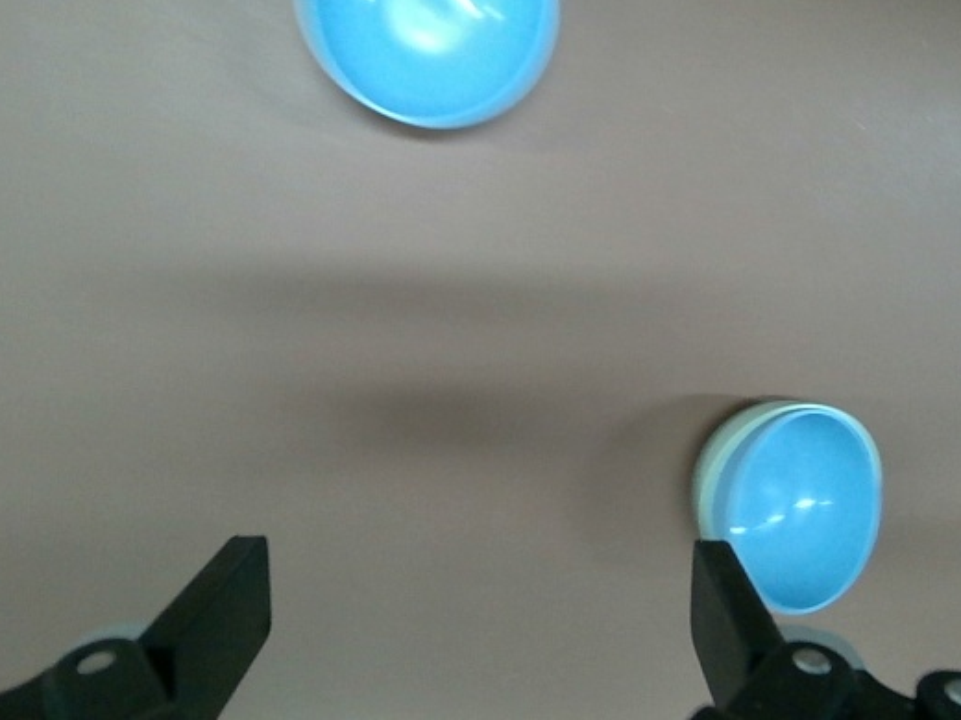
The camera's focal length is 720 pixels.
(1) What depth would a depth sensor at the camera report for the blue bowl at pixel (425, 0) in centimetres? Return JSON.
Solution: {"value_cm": 43.1}
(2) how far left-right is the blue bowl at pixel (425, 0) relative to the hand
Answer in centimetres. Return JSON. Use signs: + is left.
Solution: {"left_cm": 5.2}
